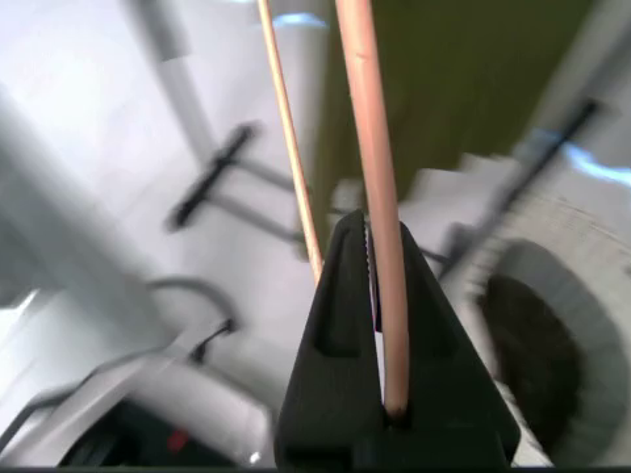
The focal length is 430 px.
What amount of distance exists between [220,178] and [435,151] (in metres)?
0.79

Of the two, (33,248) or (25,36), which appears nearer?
(33,248)

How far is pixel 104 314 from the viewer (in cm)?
113.8

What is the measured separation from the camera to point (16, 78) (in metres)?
1.44

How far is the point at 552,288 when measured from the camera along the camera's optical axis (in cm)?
91.2

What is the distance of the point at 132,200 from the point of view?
4.165ft

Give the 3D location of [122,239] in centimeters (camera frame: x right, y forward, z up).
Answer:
(-54.1, 122.2, -0.8)

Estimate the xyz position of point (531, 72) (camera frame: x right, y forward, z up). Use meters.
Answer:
(0.301, 0.574, 0.228)

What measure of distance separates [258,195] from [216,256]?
0.22 m

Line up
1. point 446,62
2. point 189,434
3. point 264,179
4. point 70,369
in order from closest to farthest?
point 446,62 → point 189,434 → point 70,369 → point 264,179

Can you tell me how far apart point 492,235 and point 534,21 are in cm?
36.5

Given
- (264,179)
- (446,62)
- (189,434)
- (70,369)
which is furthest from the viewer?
(264,179)

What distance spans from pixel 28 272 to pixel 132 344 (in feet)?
1.20

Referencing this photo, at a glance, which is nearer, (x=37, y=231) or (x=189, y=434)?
(x=189, y=434)

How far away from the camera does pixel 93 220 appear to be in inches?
48.96

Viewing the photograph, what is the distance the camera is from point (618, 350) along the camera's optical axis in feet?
2.59

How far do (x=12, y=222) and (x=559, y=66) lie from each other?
138.6 cm

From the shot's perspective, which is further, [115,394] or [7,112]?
[7,112]

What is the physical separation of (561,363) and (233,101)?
1206mm

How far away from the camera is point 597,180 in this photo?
4.281 feet

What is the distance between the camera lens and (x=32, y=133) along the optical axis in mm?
1356

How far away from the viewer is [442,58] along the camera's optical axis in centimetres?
50.1

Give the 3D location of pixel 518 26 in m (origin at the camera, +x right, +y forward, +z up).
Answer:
(0.244, 0.495, 0.252)
